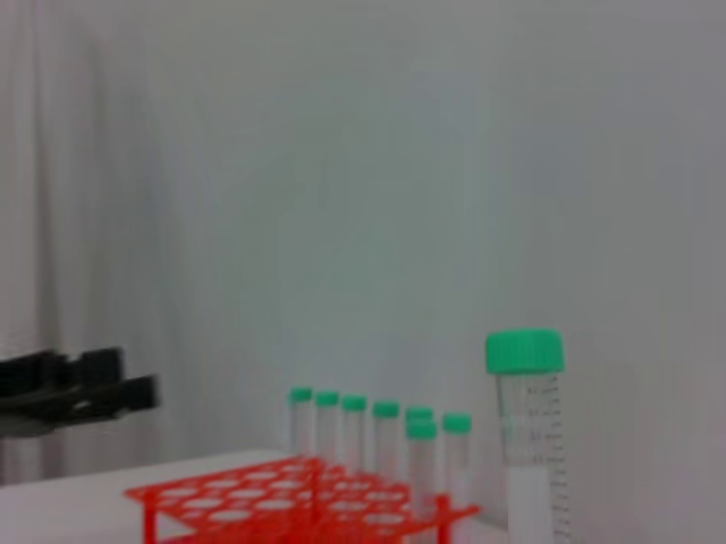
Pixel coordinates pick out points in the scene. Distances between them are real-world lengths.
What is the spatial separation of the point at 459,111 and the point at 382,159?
10.5cm

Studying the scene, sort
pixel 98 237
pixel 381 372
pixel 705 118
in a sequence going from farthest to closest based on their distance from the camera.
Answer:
pixel 98 237 > pixel 381 372 > pixel 705 118

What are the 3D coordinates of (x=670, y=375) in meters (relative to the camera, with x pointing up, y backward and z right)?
(-0.071, -0.480, 0.208)

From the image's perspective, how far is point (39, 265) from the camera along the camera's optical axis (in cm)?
133.1

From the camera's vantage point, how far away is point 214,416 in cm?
92.5

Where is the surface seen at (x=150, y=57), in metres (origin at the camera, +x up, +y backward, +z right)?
(0.323, -1.032, -0.328)

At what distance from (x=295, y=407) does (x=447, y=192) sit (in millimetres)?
241

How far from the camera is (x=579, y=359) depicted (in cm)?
53.5

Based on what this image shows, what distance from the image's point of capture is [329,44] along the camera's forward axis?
2.490 ft

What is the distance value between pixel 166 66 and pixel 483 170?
23.44 inches

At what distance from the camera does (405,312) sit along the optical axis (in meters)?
0.679

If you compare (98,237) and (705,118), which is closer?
(705,118)

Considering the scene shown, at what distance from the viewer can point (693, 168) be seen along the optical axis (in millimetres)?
463

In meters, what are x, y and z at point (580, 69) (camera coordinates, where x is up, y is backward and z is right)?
(0.157, -0.531, 0.161)

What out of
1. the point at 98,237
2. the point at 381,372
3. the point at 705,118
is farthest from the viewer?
the point at 98,237

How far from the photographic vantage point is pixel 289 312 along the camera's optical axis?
0.807 meters

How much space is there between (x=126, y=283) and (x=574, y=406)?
770 mm

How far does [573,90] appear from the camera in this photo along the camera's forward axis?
53.6 centimetres

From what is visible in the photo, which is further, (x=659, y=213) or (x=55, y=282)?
(x=55, y=282)

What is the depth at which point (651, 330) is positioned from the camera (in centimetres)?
48.9

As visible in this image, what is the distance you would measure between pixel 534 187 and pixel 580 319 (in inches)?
4.47

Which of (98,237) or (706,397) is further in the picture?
(98,237)

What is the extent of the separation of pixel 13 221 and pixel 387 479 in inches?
42.95
